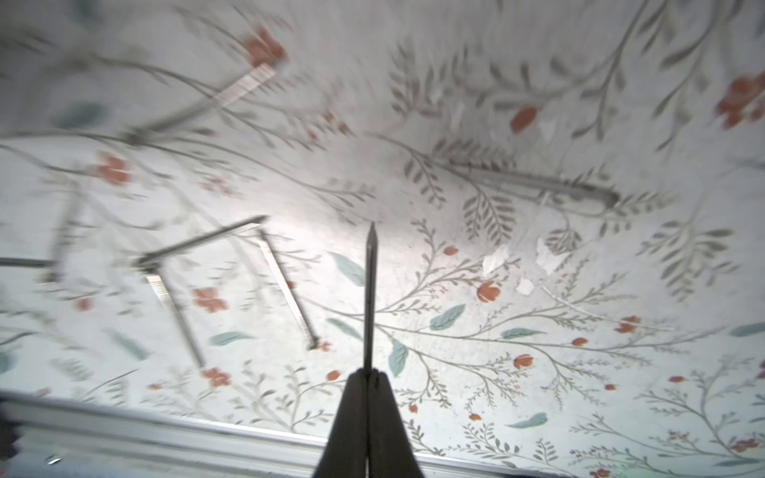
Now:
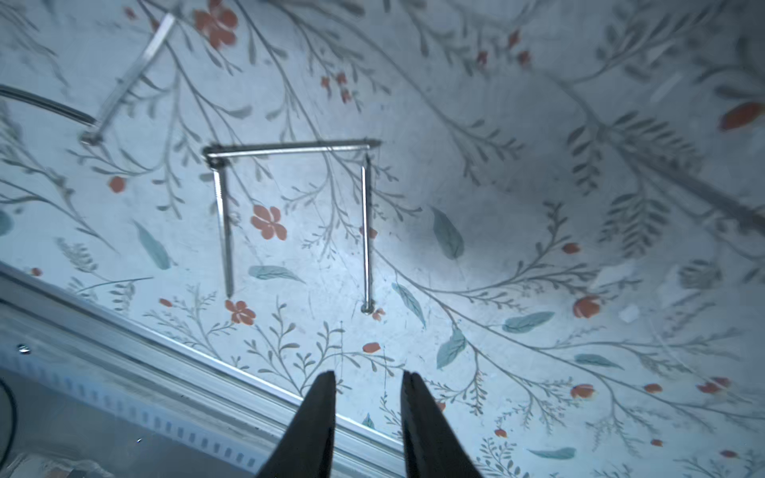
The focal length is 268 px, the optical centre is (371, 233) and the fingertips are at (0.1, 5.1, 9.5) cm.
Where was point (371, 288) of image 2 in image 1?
[310, 327]
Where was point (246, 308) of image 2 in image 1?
[221, 372]
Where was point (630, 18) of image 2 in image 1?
[405, 79]
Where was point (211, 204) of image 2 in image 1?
[157, 299]
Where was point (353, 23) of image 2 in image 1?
[208, 141]
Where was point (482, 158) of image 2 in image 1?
[348, 205]
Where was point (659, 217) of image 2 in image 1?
[505, 208]
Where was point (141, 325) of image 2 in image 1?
[142, 411]
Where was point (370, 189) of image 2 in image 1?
[274, 252]
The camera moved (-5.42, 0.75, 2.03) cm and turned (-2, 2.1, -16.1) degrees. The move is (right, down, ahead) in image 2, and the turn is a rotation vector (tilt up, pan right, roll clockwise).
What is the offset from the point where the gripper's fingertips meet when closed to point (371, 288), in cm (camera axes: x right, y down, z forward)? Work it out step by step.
Match in image 1: (310, 327)
Lens distortion: small
With the camera's turn undone = (310, 327) rotated by (2, -2.1, 16.1) degrees = (278, 296)
Disparity in x = 278 − 371 = -93 px
Pixels from centre = 278 − 371 = -93 px
Depth = (focal length × move right − pixels from centre × move ahead) ÷ disparity = (268 × (-5.42) − (-93) × 2.03) ÷ (-93) = (-1452.56 − (-188.79)) ÷ (-93) = -1263.77 ÷ (-93) = 13.6 cm
Right of the camera ≈ 0.0 cm
Down from the camera ≈ 2.6 cm
Offset = (right, down, depth) − fingertips = (0.0, 2.6, 13.6) − (0.1, 5.1, 9.5) = (-0.1, -2.5, 4.1) cm
Would the fingertips close on that exact spot? no
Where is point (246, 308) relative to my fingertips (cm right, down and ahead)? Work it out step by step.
Match in image 1: (221, 372)
Lens distortion: small
With the camera's turn undone = (221, 372) rotated by (2, -2.1, 16.1) degrees = (178, 315)
Disparity in x = 178 − 246 = -68 px
Pixels from centre = 178 − 371 = -193 px
Depth = (focal length × move right − pixels from centre × move ahead) ÷ disparity = (268 × (-5.42) − (-193) × 2.03) ÷ (-68) = (-1452.56 − (-391.79)) ÷ (-68) = -1060.77 ÷ (-68) = 15.6 cm
Right of the camera ≈ -7.2 cm
Down from the camera ≈ 4.1 cm
Offset = (right, down, depth) − fingertips = (-7.2, 4.1, 15.6) − (0.1, 5.1, 9.5) = (-7.3, -1.0, 6.1) cm
Would the fingertips close on that exact spot? no
